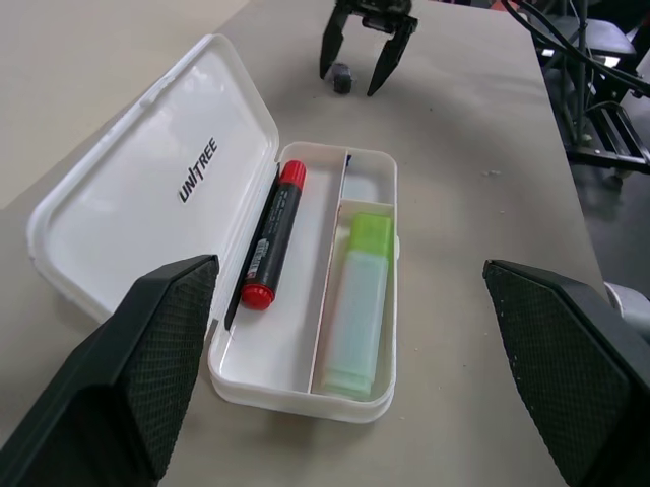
From the image, the width of the red marker at (272, 236) is estimated at 1.7 centimeters.
Measured from the camera, the closer of the red marker at (272, 236) and the pencil case at (164, 194) is the pencil case.
